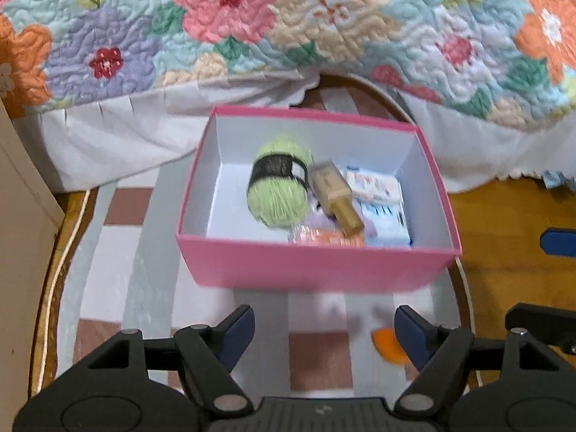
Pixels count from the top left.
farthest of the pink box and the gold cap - The gold cap.
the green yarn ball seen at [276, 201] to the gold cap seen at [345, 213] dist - 8 centimetres.
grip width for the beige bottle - 4 centimetres.
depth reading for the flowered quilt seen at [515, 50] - 28 centimetres.
